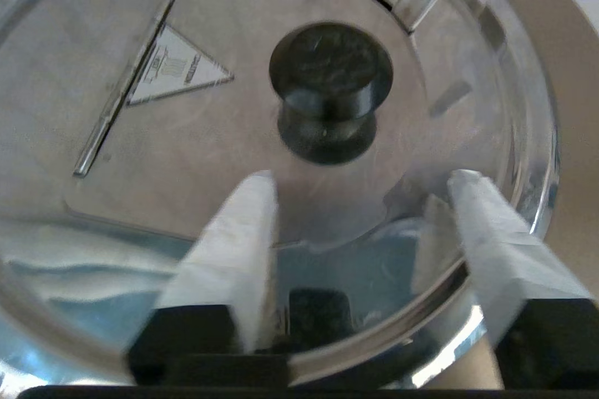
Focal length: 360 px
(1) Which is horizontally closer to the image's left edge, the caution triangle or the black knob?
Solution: the caution triangle
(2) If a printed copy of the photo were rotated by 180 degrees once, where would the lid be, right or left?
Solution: right
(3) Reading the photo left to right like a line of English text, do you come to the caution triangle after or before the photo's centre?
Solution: before
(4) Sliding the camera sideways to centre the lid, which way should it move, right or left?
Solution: left
